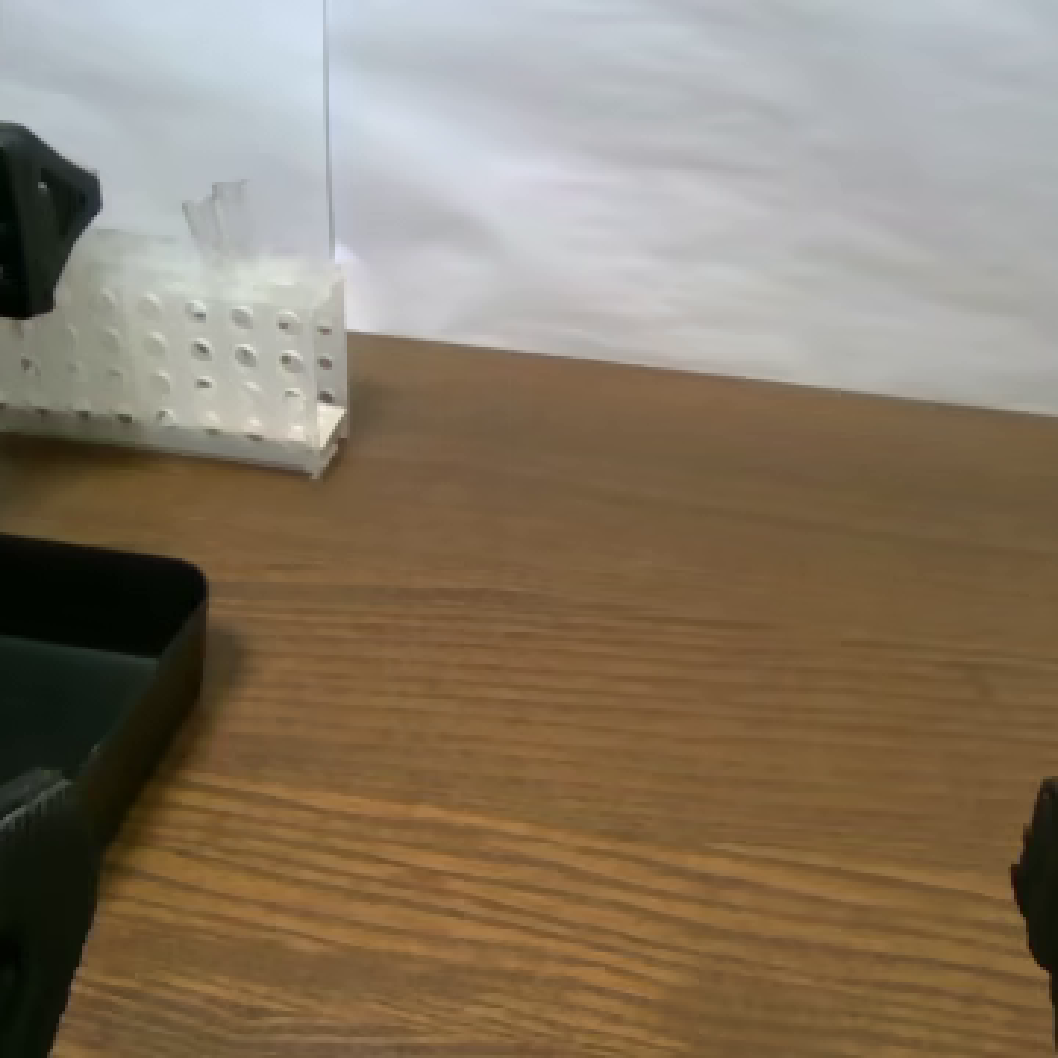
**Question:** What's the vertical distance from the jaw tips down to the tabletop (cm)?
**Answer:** 18 centimetres.

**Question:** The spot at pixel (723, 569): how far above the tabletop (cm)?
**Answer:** 0 centimetres.

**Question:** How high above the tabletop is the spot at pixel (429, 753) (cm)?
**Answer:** 0 centimetres.

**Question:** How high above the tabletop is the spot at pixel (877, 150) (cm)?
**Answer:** 15 centimetres.

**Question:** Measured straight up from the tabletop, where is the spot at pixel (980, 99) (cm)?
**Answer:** 18 centimetres.

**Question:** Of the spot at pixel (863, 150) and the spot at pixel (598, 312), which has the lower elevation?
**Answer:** The spot at pixel (598, 312).

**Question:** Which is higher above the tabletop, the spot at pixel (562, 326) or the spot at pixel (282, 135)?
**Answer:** The spot at pixel (282, 135).

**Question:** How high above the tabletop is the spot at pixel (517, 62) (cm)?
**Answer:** 17 centimetres.

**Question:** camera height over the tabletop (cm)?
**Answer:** 26 centimetres.

